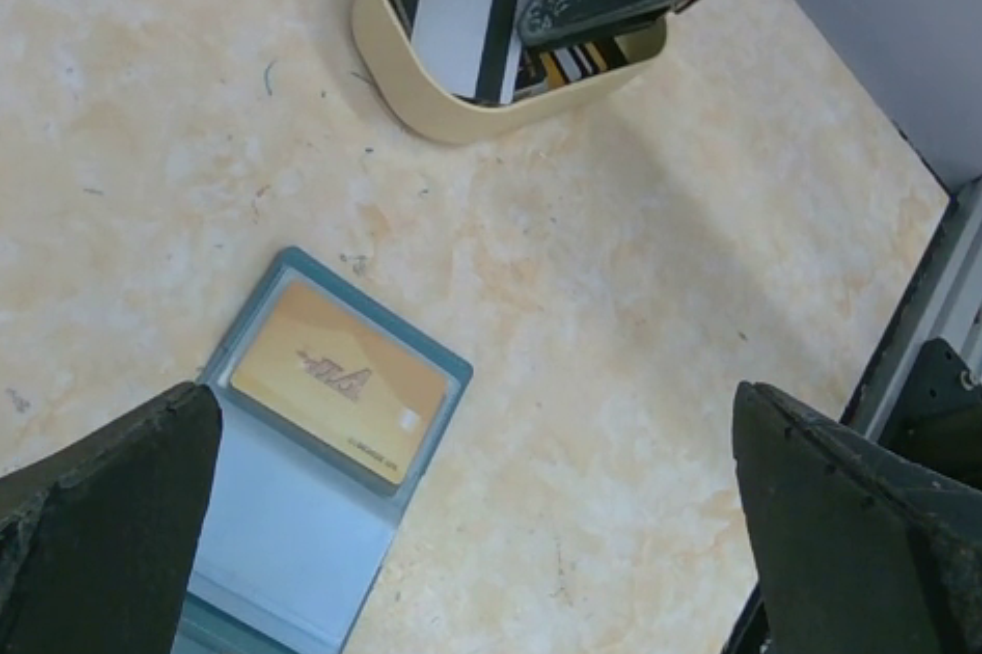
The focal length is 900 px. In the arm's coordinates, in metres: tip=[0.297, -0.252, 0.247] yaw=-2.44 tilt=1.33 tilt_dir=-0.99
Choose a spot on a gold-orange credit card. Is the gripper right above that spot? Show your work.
Gold-orange credit card: pixel (331, 374)
Spot straight below the gripper: (197, 571)
Gap right in the image: about 0.043 m
Gap up in the image: about 0.082 m
Image right, in the arm's axes = (cos(yaw), sin(yaw)) = (cos(-2.44), sin(-2.44)) = (-0.764, -0.645)
Image up, in the arm's axes = (-sin(yaw), cos(yaw)) = (0.645, -0.764)
Move = gap right * image right + gap up * image up = 0.043 * (-0.764, -0.645) + 0.082 * (0.645, -0.764) = (0.020, -0.090) m
Target = tip + move = (0.297, -0.252) + (0.020, -0.090) = (0.317, -0.342) m
Distance to move = sqrt(0.020^2 + (-0.090)^2) = 0.092 m
Lined up (within 0.02 m)? 0.092 >= 0.02, so no
